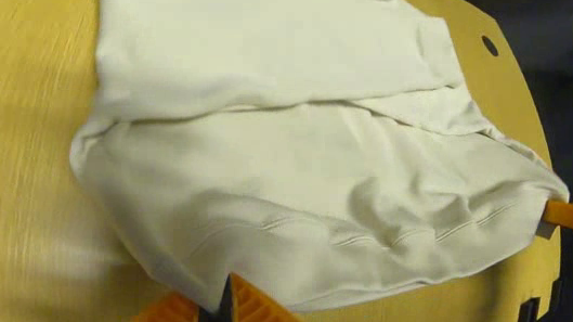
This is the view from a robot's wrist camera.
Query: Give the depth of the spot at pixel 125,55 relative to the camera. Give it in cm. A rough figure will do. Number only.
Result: 21
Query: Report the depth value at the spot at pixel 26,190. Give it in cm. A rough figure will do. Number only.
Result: 17
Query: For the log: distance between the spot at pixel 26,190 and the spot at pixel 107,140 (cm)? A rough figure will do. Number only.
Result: 7
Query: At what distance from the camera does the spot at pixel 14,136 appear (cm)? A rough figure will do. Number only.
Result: 18
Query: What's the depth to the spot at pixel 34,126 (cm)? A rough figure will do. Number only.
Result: 18
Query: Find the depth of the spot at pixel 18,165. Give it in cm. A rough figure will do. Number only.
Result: 17
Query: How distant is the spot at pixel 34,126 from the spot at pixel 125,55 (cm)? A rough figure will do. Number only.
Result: 9
